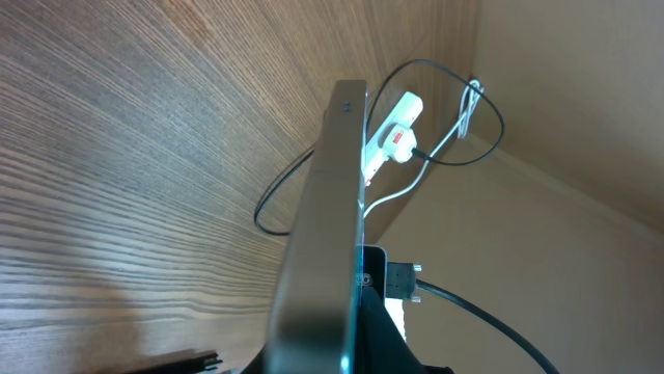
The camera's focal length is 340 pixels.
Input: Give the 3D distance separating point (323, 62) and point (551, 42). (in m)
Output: About 0.411 m apart.
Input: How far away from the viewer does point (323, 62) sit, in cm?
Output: About 35.4 cm.
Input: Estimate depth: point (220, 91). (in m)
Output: Around 0.280 m.
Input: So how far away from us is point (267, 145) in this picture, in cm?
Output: Around 36.3 cm.
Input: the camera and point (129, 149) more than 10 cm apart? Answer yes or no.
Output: Yes.
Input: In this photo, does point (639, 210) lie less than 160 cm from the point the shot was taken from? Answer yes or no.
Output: Yes.
